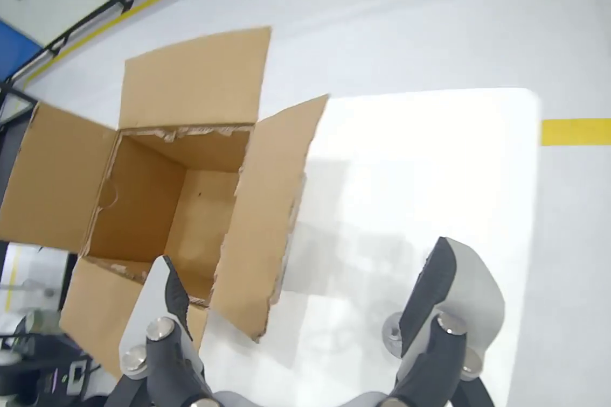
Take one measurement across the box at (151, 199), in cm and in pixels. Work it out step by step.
True span ≈ 45.9 cm
Opposite edges: (109, 369), (192, 40)
Apparent span = √((192 − 109)² + (369 − 40)²) = 339 px
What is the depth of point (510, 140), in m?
0.35
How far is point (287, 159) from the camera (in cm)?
24.9
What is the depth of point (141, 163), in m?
0.50
